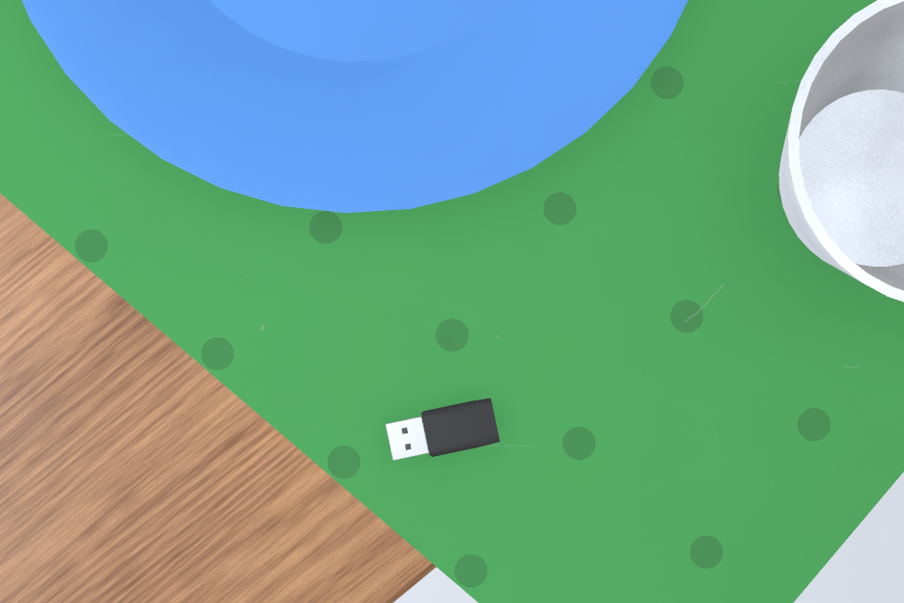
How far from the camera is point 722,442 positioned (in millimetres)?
615

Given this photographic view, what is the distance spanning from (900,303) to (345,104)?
193mm

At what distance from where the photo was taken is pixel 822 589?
4.208 feet

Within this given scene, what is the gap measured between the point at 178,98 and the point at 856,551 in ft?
2.636

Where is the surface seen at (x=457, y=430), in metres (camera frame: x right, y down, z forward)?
(0.002, 0.041, 0.608)

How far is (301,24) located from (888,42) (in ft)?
0.614

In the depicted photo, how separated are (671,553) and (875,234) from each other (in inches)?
4.85

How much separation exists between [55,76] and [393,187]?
0.119m

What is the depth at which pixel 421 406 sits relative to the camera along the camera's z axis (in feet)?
2.020

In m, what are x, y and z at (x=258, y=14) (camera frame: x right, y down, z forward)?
(-0.063, -0.094, 0.616)

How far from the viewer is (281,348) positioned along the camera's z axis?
616 mm

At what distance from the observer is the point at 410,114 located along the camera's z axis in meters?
0.608

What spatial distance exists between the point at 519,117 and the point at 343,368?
100mm

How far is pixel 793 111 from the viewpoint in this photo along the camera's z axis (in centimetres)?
52.4

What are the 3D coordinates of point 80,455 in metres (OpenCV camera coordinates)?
(-0.121, 0.050, 0.615)

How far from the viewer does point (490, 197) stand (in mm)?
618

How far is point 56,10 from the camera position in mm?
605

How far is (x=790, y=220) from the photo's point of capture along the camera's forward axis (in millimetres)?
603
